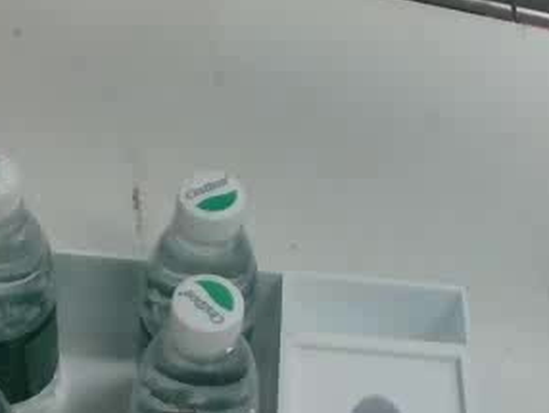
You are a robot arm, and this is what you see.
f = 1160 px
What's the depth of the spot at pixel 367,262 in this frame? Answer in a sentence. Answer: The spot at pixel 367,262 appears at a camera distance of 766 millimetres.
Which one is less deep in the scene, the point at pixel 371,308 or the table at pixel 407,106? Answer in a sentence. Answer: Out of the point at pixel 371,308 and the table at pixel 407,106, closest to the camera is the point at pixel 371,308.
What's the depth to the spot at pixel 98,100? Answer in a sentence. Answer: The spot at pixel 98,100 has a depth from the camera of 838 millimetres.
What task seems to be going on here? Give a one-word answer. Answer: Sorting
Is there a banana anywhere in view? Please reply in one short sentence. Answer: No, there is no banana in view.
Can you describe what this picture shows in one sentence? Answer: Clear plastic bottles with white and green caps stand by a pale compartmented tray on a whitish surface.
